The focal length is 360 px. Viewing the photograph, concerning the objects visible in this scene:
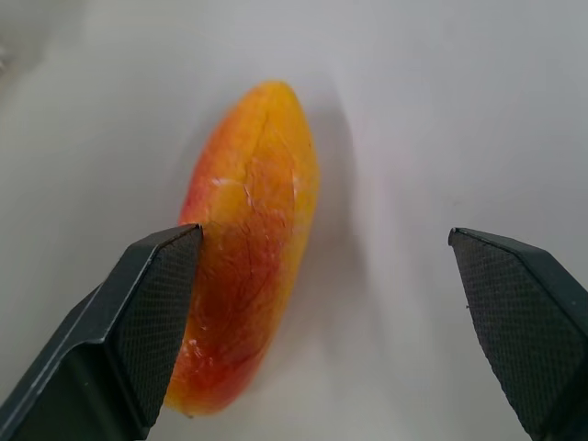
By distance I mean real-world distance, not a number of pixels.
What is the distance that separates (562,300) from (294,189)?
76mm

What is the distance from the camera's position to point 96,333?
56 millimetres

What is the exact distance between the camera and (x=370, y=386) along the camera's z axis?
0.407ft

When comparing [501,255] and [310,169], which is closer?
[501,255]

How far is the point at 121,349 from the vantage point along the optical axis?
58 millimetres

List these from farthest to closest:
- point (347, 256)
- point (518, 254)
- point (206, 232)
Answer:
1. point (347, 256)
2. point (206, 232)
3. point (518, 254)

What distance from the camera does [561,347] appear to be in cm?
6.1

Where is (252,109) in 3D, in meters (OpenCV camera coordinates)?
(-0.013, -0.037, 0.123)

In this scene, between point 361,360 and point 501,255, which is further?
point 361,360

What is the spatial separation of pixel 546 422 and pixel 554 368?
1.1 centimetres

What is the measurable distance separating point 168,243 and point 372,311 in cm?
8.4

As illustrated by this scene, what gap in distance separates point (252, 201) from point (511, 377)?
0.251 feet

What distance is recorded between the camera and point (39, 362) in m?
0.054

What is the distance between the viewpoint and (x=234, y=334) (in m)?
0.101

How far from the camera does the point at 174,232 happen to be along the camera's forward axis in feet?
0.279

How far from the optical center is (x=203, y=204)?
106mm

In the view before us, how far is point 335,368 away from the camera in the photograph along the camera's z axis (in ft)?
0.417

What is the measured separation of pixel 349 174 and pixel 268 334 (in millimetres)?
79

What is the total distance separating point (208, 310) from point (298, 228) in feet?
0.129

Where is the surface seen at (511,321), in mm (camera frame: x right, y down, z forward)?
(46, 21, 74)

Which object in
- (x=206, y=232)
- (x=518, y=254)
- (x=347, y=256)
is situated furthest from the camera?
(x=347, y=256)

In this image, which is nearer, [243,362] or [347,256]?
[243,362]

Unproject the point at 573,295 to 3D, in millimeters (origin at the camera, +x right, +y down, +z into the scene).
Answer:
(50, 13, 63)
